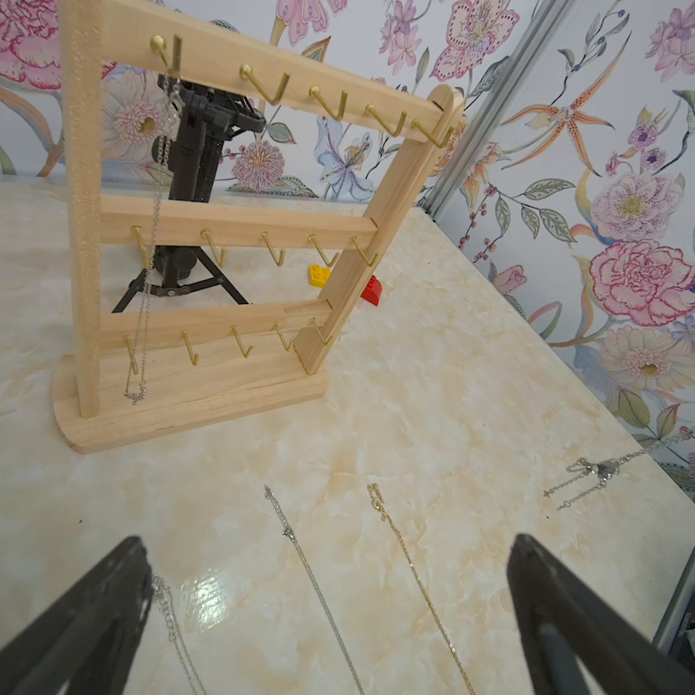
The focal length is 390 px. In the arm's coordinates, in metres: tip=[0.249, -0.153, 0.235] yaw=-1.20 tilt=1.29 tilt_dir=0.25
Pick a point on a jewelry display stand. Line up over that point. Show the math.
Jewelry display stand: at (201, 222)
Spot straight below the gripper: (191, 685)
Gap right in the image ≈ -0.067 m (measured parallel to the ground, though from here the point appears right of the landing spot)
Gap up in the image ≈ 0.184 m
Image right, in the arm's axes = (cos(yaw), sin(yaw)) = (cos(-1.20), sin(-1.20)) = (0.362, -0.932)
Image up, in the arm's axes = (-sin(yaw), cos(yaw)) = (0.932, 0.362)
Move = gap right * image right + gap up * image up = -0.067 * (0.362, -0.932) + 0.184 * (0.932, 0.362) = (0.147, 0.129) m
Target = tip + move = (0.249, -0.153) + (0.147, 0.129) = (0.396, -0.024) m
Length of the move = sqrt(0.147^2 + 0.129^2) = 0.196 m
Lined up already (within 0.02 m)? 0.196 >= 0.02, so no
